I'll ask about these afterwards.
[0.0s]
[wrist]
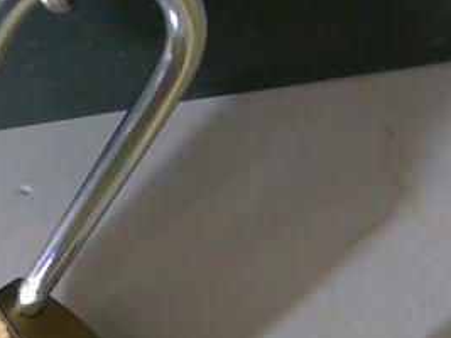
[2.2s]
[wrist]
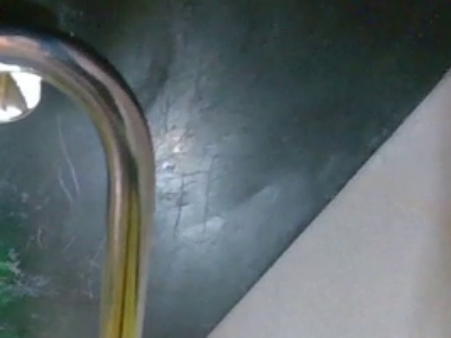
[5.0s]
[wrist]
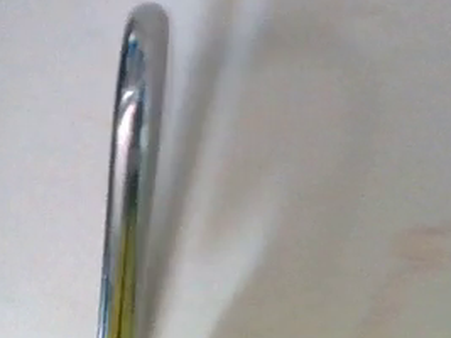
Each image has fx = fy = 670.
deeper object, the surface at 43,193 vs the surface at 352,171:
the surface at 43,193
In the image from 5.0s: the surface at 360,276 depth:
72 mm
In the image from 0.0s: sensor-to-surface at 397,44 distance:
98 mm
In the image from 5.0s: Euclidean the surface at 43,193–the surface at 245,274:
40 mm
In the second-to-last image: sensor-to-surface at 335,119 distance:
84 mm
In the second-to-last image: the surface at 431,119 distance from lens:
83 mm
